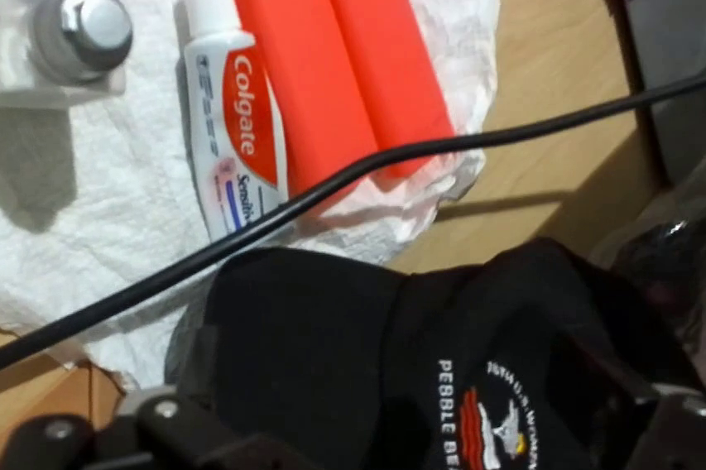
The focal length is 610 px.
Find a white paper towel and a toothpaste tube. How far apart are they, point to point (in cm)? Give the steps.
White paper towel: pixel (45, 197), depth ≈ 19.8 cm
Toothpaste tube: pixel (236, 121), depth ≈ 22.1 cm
Difference across the image ≈ 6.8 cm
Depth difference = 22.1 − 19.8 = 2.3 cm
Straight-line distance = √(difference across the image² + depth difference²) = √(6.8² + 2.3²) = 7.2 cm
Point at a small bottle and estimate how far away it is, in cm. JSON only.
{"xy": [45, 40], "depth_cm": 13.2}
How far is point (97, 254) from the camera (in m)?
0.212
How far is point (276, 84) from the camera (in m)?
0.226
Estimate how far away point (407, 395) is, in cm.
21.9
